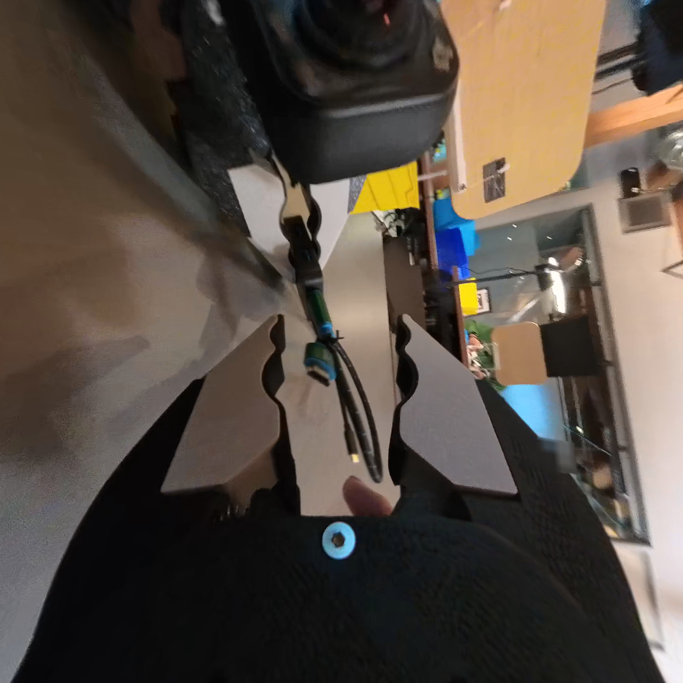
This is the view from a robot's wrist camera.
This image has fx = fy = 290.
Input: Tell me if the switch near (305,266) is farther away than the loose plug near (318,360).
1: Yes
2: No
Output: 1
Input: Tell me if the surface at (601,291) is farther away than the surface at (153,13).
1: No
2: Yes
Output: 2
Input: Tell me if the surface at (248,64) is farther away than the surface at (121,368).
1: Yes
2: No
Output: 2
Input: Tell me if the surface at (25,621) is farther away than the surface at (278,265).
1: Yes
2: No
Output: 2
